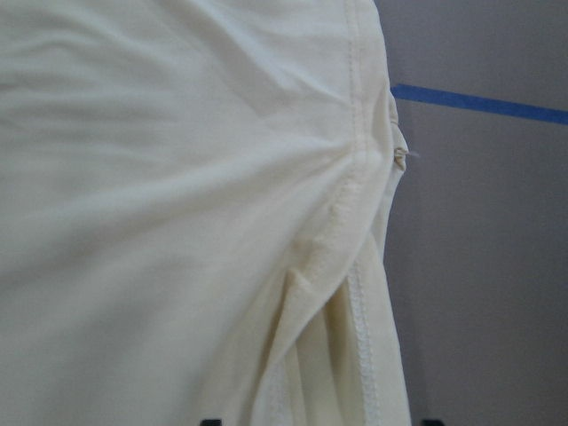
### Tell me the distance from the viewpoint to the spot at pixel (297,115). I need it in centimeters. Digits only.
20.7

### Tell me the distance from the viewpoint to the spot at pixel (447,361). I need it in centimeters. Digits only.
20.3

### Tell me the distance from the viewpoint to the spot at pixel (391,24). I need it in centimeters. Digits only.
25.7

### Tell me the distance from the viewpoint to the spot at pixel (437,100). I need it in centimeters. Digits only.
24.8

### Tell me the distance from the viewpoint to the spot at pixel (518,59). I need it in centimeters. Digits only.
27.5

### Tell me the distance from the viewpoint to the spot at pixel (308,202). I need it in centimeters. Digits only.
19.5

